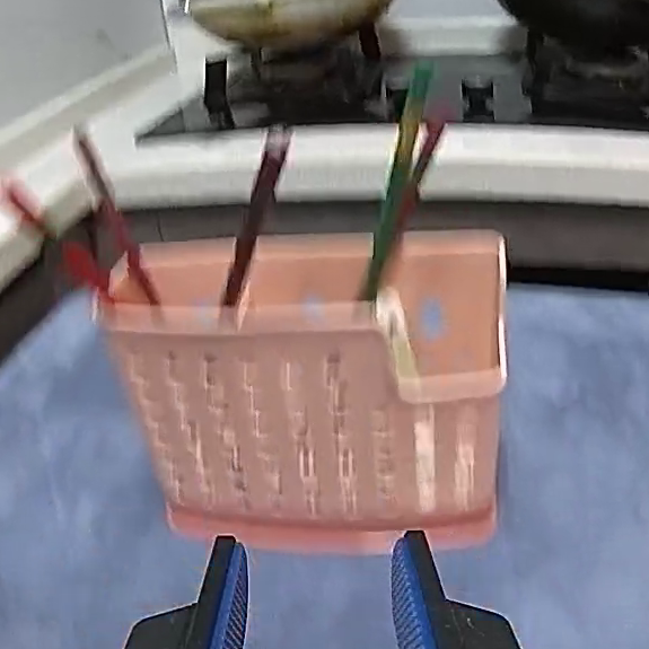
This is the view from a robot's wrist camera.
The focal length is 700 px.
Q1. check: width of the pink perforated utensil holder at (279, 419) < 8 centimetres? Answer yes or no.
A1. no

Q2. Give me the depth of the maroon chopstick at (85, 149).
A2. roughly 32.9 centimetres

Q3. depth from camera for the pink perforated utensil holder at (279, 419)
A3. roughly 31.9 centimetres

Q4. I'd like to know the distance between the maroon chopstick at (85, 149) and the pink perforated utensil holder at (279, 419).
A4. roughly 17.0 centimetres

